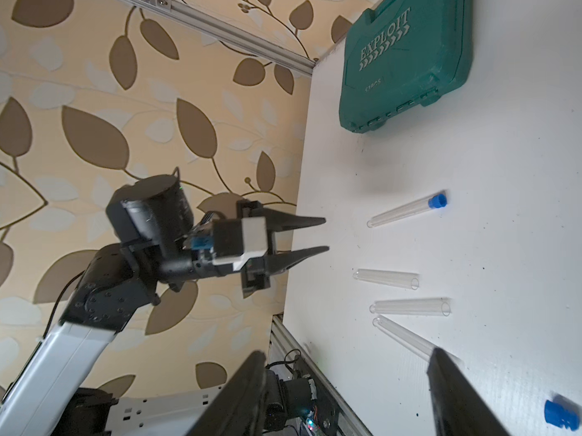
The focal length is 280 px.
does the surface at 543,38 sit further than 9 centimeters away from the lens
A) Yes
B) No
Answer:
A
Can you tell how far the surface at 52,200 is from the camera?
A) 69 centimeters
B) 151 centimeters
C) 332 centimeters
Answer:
A
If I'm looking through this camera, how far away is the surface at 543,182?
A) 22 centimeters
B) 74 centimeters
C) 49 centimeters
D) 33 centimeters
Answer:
A
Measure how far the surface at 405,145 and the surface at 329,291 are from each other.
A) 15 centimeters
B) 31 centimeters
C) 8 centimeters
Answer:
B
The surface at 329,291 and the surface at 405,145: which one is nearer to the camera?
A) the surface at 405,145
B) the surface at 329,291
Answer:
A
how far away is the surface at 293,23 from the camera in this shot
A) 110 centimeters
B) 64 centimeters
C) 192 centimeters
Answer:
B
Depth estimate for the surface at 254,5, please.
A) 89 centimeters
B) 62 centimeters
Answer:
B
